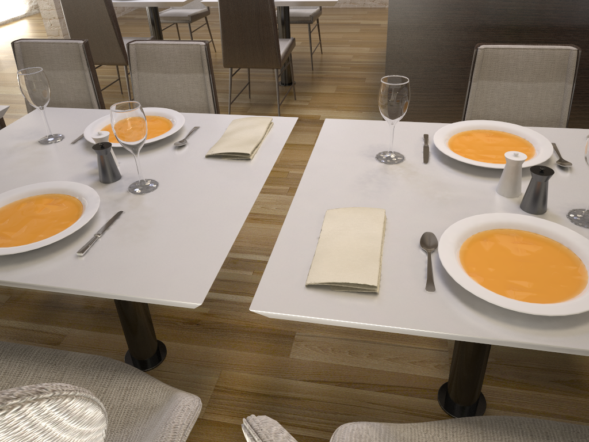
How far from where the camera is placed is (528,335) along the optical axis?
2.86 feet

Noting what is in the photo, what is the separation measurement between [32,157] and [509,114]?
1684 mm

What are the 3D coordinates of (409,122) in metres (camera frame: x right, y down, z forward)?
(0.38, -0.25, 1.67)

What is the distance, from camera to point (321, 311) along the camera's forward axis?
0.94 metres

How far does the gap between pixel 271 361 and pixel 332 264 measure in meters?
0.91

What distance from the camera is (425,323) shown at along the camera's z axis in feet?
2.97

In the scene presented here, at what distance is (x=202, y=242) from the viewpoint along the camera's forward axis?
114 centimetres

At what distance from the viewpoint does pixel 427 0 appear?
2.80 metres

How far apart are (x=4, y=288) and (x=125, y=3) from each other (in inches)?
97.8

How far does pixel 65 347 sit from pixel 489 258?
5.22ft

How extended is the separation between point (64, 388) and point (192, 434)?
1264 mm

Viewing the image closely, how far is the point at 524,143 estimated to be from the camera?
1.46 metres

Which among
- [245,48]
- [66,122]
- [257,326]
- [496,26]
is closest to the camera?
[66,122]

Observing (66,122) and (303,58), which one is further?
(303,58)

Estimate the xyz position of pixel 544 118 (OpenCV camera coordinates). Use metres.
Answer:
(0.95, -0.31, 1.94)

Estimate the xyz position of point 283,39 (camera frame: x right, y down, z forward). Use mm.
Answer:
(-84, -1199, 3815)

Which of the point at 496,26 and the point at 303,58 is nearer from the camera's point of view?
the point at 496,26

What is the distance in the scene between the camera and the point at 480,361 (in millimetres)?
1477

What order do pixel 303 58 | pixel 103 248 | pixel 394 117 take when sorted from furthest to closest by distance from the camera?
pixel 303 58
pixel 394 117
pixel 103 248

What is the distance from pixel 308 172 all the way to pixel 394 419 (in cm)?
83

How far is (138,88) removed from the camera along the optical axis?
7.36 feet

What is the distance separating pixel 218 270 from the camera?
1.06 metres

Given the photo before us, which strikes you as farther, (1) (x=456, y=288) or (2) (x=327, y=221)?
(2) (x=327, y=221)
